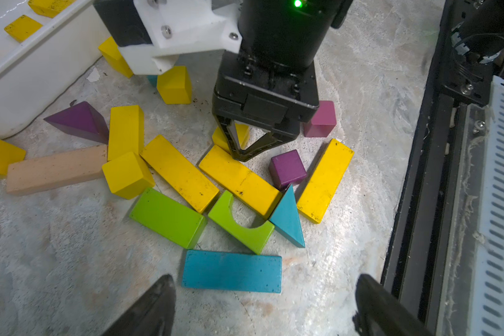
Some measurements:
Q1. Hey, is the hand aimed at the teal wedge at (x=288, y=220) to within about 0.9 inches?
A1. no

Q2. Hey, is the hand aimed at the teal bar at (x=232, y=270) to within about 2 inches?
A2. no

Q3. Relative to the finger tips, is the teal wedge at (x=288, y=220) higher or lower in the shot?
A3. higher

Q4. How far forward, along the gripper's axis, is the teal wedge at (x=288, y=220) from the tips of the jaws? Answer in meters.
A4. 0.091 meters

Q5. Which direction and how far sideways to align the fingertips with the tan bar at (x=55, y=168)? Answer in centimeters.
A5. left: 20.8 centimeters

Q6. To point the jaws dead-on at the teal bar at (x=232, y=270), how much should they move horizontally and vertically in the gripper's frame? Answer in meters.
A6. left: 0.030 meters, then down: 0.082 meters

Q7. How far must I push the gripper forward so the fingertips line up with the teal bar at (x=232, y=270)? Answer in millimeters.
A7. 69 millimeters

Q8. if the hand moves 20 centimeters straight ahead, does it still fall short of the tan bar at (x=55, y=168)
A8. no

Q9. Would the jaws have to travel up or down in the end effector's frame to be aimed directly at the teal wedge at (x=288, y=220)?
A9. down

